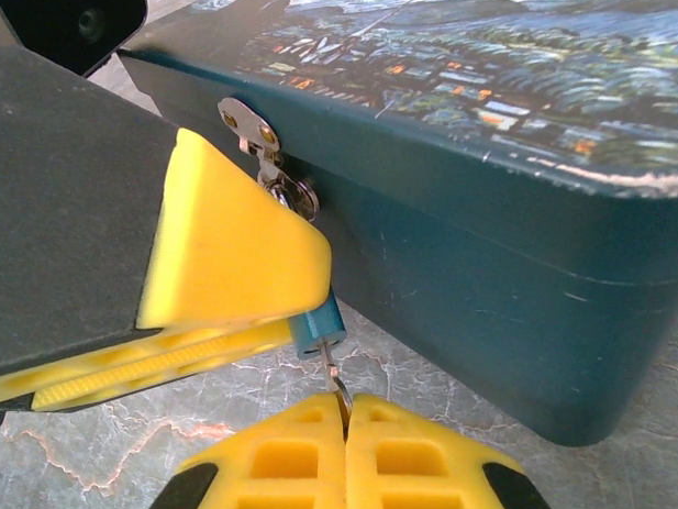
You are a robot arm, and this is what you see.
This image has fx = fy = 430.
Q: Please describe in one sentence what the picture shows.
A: Two yellow-padded robotic grippers work at a padlock on the latch of a dark teal box with a printed lid, one at the padlock and the other holding a key in it, on a grey marbled surface.
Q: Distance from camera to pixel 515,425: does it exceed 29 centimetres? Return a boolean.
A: false
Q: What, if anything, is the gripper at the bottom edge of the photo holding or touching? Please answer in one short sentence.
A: The gripper is holding a small metal key, which is inserted in a padlock.
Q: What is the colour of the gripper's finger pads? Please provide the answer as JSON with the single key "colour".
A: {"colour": "yellow"}
